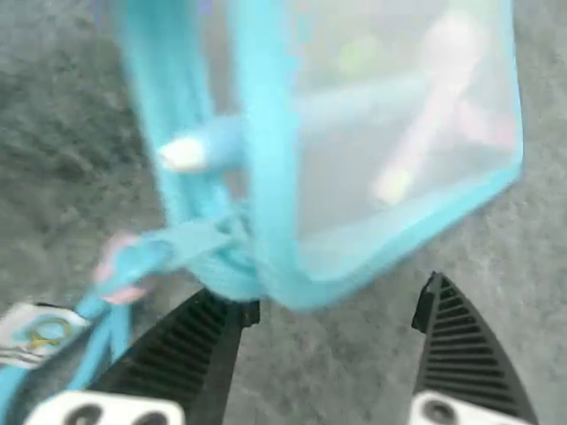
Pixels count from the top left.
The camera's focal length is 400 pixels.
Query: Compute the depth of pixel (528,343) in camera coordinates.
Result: Roughly 23.2 cm
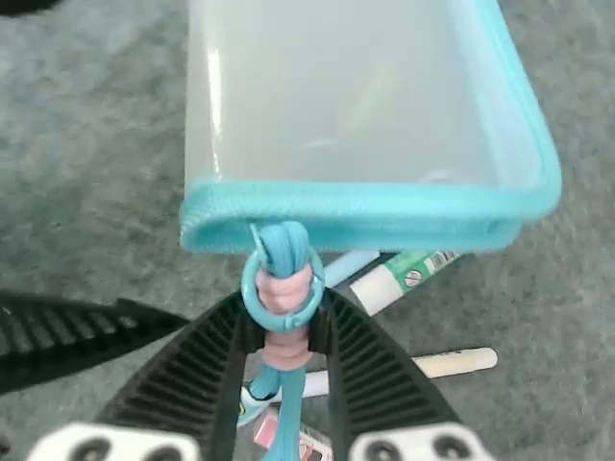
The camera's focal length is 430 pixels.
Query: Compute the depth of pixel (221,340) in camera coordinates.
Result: Roughly 10.4 cm
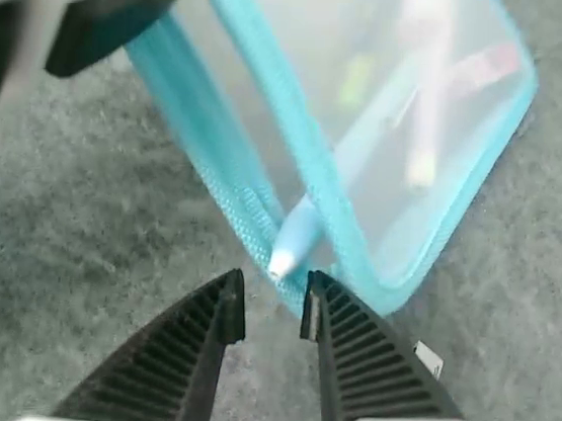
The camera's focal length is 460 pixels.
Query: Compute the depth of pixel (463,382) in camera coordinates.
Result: Roughly 22.1 cm
